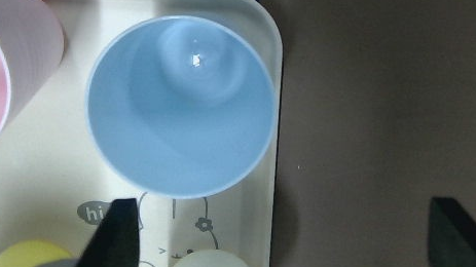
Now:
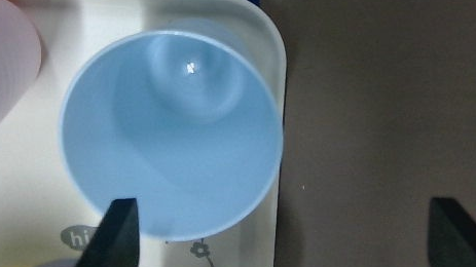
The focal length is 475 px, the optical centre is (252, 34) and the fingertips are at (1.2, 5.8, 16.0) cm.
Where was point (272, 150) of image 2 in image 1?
[268, 123]
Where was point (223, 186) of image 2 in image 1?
[224, 156]
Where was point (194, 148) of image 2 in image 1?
[200, 125]
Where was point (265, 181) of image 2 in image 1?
[261, 148]
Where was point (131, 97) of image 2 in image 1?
[144, 80]
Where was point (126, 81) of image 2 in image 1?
[140, 66]
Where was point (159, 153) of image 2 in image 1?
[170, 129]
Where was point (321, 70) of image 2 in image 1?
[314, 60]
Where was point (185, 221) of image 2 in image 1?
[191, 184]
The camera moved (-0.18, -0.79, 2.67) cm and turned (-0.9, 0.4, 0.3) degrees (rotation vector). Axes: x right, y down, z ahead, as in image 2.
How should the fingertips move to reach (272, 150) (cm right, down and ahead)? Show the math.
Same point in image 1: (268, 123)
Lens distortion: small
Without the rotation = (268, 123) rotated by (0.9, -0.4, -0.3) degrees = (265, 115)
Parallax in y = 115 - 150 = -35 px
Pixels from centre = 115 - 34 = 81 px
Depth = (focal length * move down - pixels from centre * move ahead) / parallax = (475 * (-0.79) - 81 * 2.67) / (-35) = (-375.25 - 216.27) / (-35) = -591.52 / (-35) = 16.9 cm
Right of the camera = (x - centre x) * depth / focal length = (272 - 252) * 16.9 / 475 = 0.7 cm
Down from the camera = (y - centre y) * depth / focal length = (150 - 34) * 16.9 / 475 = 4.1 cm
Offset = (right, down, depth) - fingertips = (0.7, 4.1, 16.9) - (1.2, 5.8, 16.0) = (-0.5, -1.7, 0.9) cm
Would closing now pinch that exact spot? maybe
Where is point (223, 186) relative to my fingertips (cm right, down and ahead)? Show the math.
Same point in image 1: (224, 156)
Lens distortion: small
Without the rotation = (224, 156) rotated by (0.9, -0.4, -0.3) degrees = (221, 148)
Parallax in y = 148 - 186 = -38 px
Pixels from centre = 148 - 34 = 114 px
Depth = (focal length * move down - pixels from centre * move ahead) / parallax = (475 * (-0.79) - 114 * 2.67) / (-38) = (-375.25 - 304.38) / (-38) = -679.63 / (-38) = 17.9 cm
Right of the camera = (x - centre x) * depth / focal length = (223 - 252) * 17.9 / 475 = -1.1 cm
Down from the camera = (y - centre y) * depth / focal length = (186 - 34) * 17.9 / 475 = 5.7 cm
Offset = (right, down, depth) - fingertips = (-1.1, 5.7, 17.9) - (1.2, 5.8, 16.0) = (-2.3, -0.1, 1.9) cm
Would closing now pinch that exact spot? no
